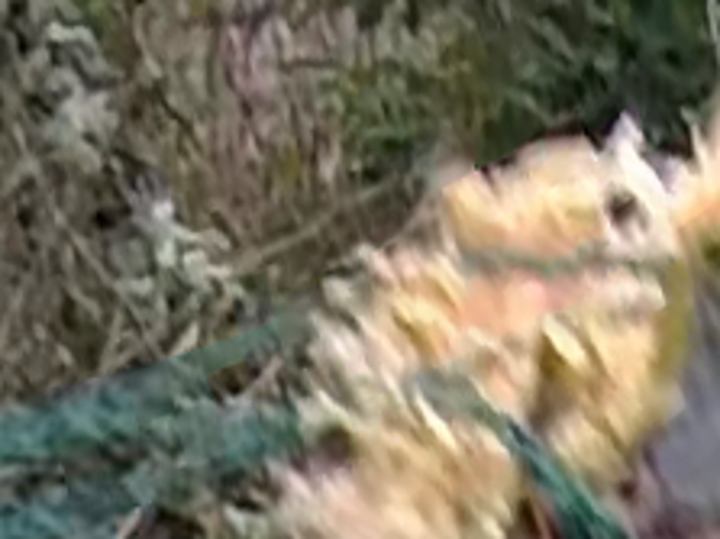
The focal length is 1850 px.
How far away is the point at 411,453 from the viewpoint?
154 mm

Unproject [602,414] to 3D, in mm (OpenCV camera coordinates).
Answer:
(20, 12, 149)

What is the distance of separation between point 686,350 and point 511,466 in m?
0.018

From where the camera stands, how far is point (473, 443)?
15.5 centimetres

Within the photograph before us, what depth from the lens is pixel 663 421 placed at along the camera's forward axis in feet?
0.484

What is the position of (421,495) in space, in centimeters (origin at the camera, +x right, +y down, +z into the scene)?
(0.5, 1.9, 15.4)

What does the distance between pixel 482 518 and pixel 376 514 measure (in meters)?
0.011

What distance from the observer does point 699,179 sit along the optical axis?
17.1 centimetres

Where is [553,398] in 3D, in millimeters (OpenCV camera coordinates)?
(16, 11, 150)

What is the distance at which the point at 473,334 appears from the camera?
0.527 feet

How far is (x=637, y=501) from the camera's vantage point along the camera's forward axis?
0.149 metres

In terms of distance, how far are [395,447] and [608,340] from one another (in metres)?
0.020

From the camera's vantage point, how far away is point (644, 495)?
149mm

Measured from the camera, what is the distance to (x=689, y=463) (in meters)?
0.149

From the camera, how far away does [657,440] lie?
148 mm
